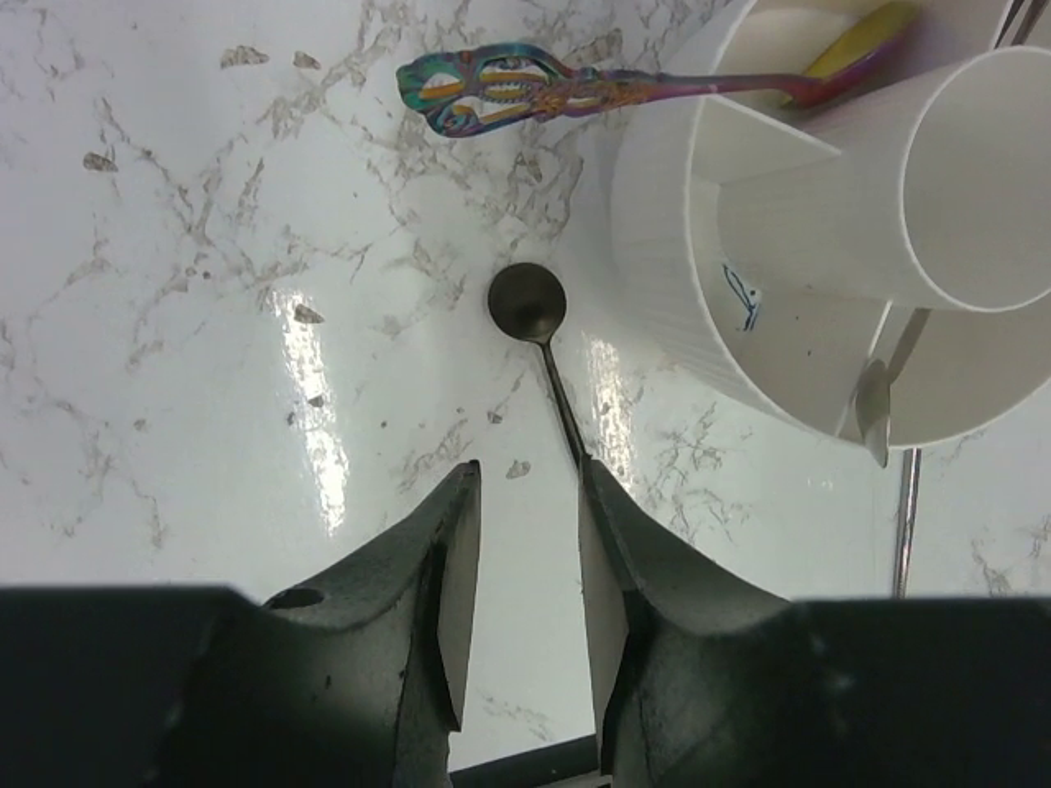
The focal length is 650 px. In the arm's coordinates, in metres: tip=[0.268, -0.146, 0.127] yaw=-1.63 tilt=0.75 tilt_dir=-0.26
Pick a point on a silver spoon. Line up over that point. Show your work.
Silver spoon: at (527, 296)
Where the gripper would land: (479, 399)
Gap right in the image ≈ 0.020 m
Gap up in the image ≈ 0.041 m
Image right, in the arm's axes = (cos(yaw), sin(yaw)) = (cos(-1.63), sin(-1.63)) = (-0.059, -0.998)
Image up, in the arm's axes = (-sin(yaw), cos(yaw)) = (0.998, -0.059)
Move = gap right × image right + gap up × image up = 0.020 × (-0.059, -0.998) + 0.041 × (0.998, -0.059) = (0.040, -0.022) m
Target = tip + move = (0.268, -0.146) + (0.040, -0.022) = (0.308, -0.168) m
Distance to move = √(0.040² + (-0.022)²) = 0.046 m
Already lined up (within 0.02 m)? 0.046 ≥ 0.02, so no
